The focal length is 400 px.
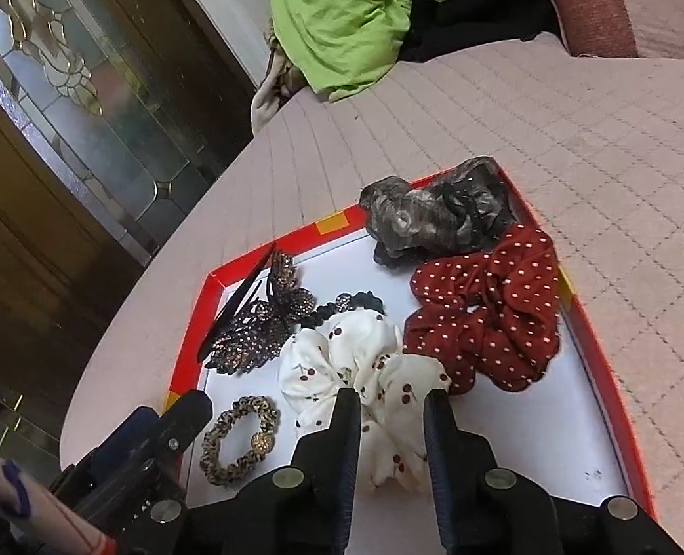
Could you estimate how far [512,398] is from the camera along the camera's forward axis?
0.172m

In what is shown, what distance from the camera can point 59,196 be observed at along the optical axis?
709mm

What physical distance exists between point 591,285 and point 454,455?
0.167 meters

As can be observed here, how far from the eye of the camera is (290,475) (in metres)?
0.077

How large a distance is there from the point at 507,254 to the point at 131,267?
0.887 metres

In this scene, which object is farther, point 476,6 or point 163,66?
point 163,66

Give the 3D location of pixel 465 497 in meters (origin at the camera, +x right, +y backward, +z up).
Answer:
(0.024, -0.071, -0.045)

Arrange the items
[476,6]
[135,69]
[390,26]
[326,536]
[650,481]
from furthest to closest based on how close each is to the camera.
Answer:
[135,69]
[390,26]
[476,6]
[650,481]
[326,536]

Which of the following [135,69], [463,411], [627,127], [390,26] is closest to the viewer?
[463,411]

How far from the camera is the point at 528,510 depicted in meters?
0.061

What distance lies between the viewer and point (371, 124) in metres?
0.481

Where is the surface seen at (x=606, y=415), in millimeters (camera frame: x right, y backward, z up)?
(112, -138, -59)

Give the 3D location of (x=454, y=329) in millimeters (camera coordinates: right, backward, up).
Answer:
(53, -184, -24)

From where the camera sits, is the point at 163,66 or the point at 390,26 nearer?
the point at 390,26

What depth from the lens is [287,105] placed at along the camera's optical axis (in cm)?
70.6

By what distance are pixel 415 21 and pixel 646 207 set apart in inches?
19.76

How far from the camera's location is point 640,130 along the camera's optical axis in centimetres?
25.8

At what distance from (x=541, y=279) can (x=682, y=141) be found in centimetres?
21.9

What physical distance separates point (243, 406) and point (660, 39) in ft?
1.994

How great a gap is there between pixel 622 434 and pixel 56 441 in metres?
1.011

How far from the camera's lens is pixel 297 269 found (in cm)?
32.8

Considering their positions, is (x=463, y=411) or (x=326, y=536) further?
(x=463, y=411)

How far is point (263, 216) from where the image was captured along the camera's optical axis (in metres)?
0.453
